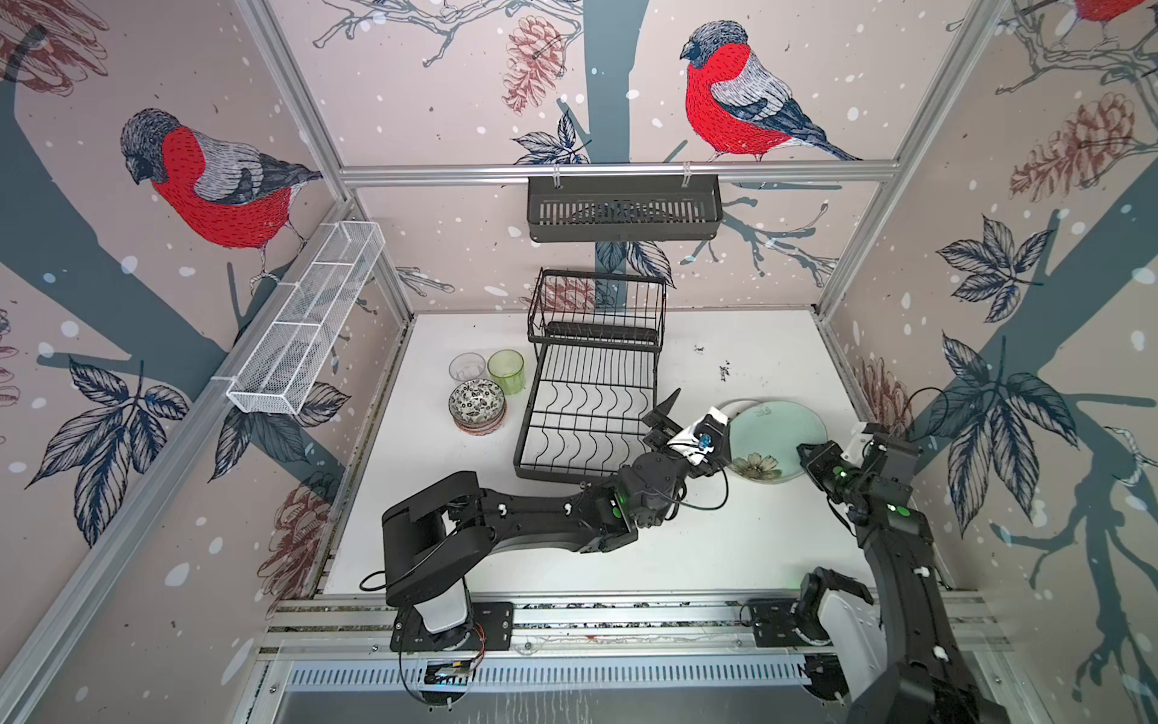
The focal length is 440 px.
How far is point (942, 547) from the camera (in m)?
0.862
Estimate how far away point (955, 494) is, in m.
0.824
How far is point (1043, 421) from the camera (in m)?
0.647
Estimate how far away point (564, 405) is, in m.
1.006
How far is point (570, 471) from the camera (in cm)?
89.9
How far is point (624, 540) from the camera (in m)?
0.591
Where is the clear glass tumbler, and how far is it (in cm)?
(473, 366), 105.7 cm
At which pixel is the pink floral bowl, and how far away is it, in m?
(481, 401), 0.991 m
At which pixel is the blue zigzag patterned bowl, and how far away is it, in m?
(491, 431), 0.950 m
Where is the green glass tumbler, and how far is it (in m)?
(505, 365), 1.023 m
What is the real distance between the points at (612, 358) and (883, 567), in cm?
68.7
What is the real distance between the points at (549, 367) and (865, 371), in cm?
78.8
